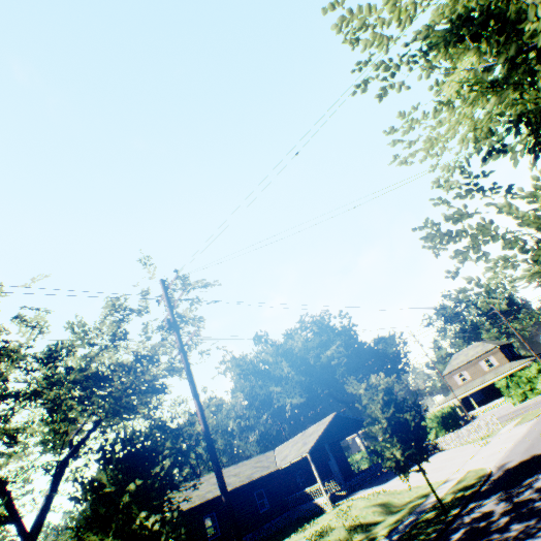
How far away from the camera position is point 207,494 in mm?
25053

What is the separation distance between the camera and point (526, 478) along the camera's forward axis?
12.8 m

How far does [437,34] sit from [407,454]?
51.9 feet

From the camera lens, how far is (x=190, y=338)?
11.6 m

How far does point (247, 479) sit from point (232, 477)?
2.22m

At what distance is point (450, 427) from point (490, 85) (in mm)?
59098

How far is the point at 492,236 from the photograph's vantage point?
2.12m

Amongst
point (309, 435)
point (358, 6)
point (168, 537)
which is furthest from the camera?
point (309, 435)

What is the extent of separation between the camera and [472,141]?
7.65 feet

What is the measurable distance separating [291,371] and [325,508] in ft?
173

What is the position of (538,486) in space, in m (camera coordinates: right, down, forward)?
(9.73, 7.88, 11.30)

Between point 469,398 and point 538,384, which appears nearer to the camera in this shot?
point 538,384

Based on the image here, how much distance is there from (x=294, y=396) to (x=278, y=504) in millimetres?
48955

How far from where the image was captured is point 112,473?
310 inches

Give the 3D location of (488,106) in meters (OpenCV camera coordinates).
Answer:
(1.36, -1.01, 2.10)

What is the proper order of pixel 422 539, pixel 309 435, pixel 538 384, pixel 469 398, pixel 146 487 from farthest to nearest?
1. pixel 469 398
2. pixel 538 384
3. pixel 309 435
4. pixel 422 539
5. pixel 146 487

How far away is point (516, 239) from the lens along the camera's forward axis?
2.04 meters

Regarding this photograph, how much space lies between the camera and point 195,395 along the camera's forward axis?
10733 millimetres

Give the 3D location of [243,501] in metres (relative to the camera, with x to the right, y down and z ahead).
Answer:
(-2.25, 19.29, 26.32)

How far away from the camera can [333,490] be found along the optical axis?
25.9m

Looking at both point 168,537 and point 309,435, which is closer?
point 168,537

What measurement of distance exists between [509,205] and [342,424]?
3379 centimetres

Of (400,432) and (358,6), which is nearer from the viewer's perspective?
(358,6)
